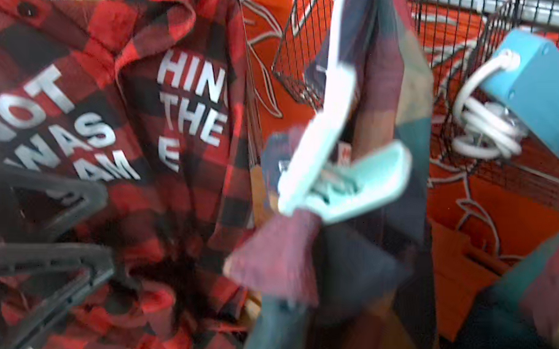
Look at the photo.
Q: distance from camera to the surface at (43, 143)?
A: About 41.8 cm from the camera.
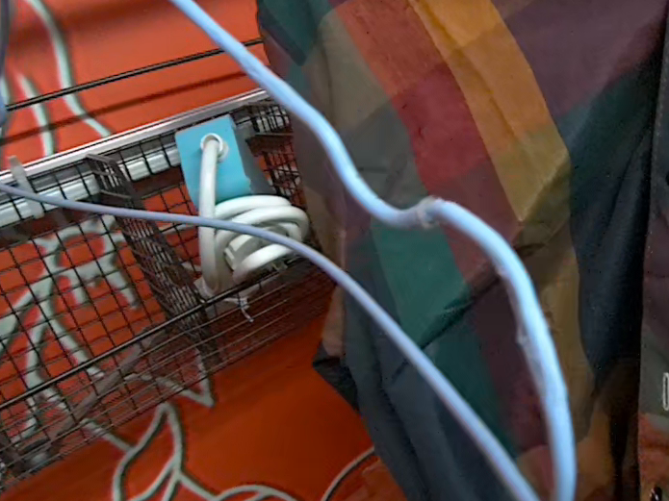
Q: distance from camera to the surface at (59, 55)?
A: About 50.7 cm from the camera.
